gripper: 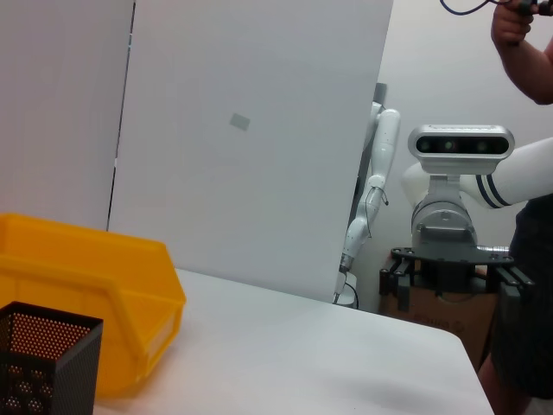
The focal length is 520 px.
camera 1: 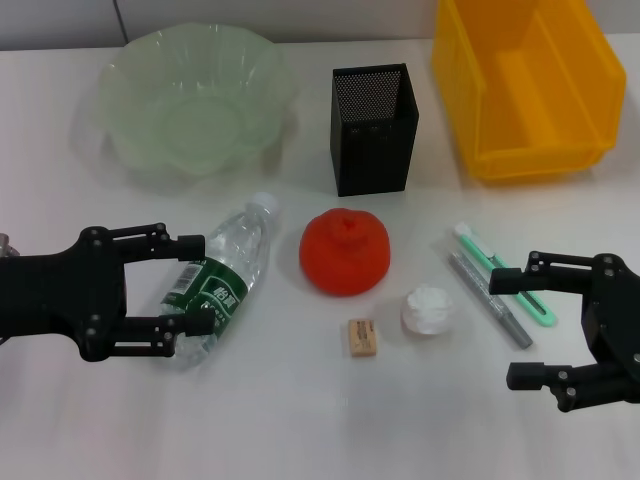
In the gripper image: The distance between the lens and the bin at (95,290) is 45.1 cm.
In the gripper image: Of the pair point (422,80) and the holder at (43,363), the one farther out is point (422,80).
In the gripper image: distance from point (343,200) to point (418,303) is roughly 190.5 cm
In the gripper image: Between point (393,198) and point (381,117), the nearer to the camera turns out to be point (381,117).
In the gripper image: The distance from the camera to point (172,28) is 83.7 cm.
